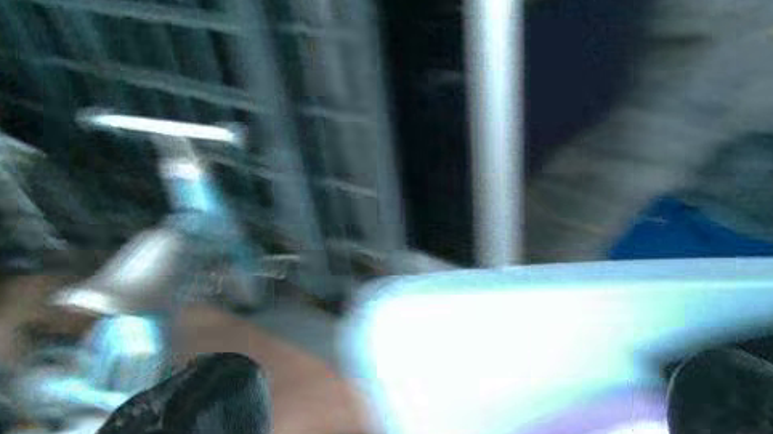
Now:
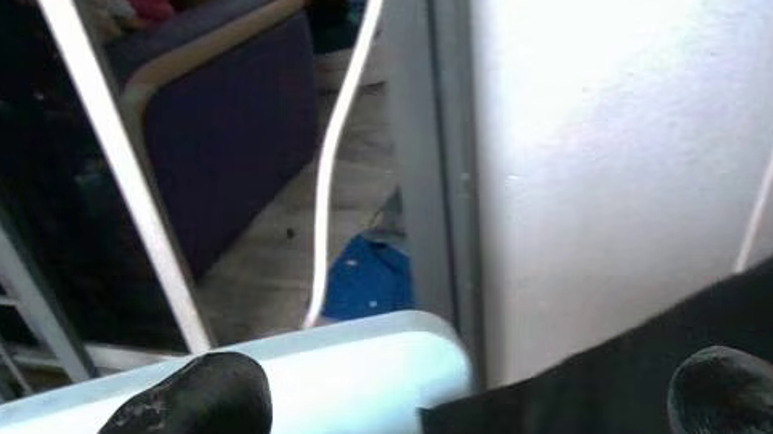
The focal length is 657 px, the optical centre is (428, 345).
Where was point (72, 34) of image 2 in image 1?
out of view
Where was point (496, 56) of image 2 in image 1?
out of view
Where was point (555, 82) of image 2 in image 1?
out of view
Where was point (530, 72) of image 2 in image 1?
out of view
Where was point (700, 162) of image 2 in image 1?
out of view
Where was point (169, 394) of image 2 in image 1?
on the gripper
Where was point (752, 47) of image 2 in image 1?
out of view
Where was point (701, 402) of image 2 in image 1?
on the gripper
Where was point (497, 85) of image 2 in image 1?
out of view
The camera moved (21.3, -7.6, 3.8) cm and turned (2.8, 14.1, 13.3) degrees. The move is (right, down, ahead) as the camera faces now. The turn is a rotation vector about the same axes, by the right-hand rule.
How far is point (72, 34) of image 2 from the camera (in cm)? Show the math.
In image 1: out of view, so can't triangulate
Depth: about 80.8 cm
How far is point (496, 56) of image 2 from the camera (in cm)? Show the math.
In image 1: out of view, so can't triangulate
Depth: about 61.7 cm
